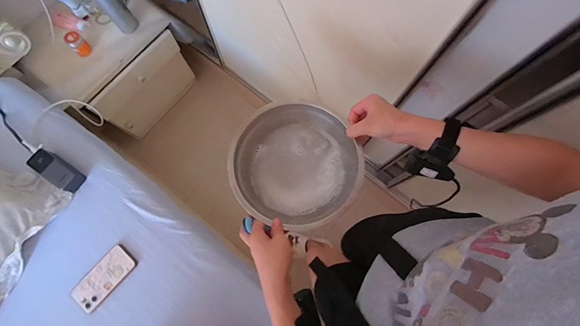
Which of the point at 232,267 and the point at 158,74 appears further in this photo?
the point at 158,74

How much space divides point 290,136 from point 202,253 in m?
0.426

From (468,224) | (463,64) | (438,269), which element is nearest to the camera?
(438,269)

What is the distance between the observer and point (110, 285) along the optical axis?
0.750m

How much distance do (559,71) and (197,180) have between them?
4.930ft

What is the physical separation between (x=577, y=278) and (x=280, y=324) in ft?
0.957

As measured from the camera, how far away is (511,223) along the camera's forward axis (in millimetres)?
262

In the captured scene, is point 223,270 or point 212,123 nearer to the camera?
point 223,270

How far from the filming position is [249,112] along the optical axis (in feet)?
5.371

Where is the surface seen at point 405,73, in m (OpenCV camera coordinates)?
(0.225, -0.174, 0.572)

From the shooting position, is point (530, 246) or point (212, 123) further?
point (212, 123)

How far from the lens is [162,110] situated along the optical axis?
151.8 cm

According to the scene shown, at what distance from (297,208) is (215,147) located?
3.979ft

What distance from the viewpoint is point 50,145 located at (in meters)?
0.823

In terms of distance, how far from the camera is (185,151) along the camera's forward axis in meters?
1.603

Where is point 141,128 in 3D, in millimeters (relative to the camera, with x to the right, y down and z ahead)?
(-742, -173, 1475)

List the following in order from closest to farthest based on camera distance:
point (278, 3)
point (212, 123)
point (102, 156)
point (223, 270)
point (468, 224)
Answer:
1. point (468, 224)
2. point (278, 3)
3. point (223, 270)
4. point (102, 156)
5. point (212, 123)

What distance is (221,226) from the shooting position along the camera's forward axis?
5.315 feet

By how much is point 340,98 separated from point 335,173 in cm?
33.0

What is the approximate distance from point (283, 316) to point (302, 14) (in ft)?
1.935

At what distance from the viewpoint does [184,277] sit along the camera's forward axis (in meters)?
0.766

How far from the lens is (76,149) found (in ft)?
2.738

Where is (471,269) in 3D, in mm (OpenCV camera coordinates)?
(162, 95, 263)
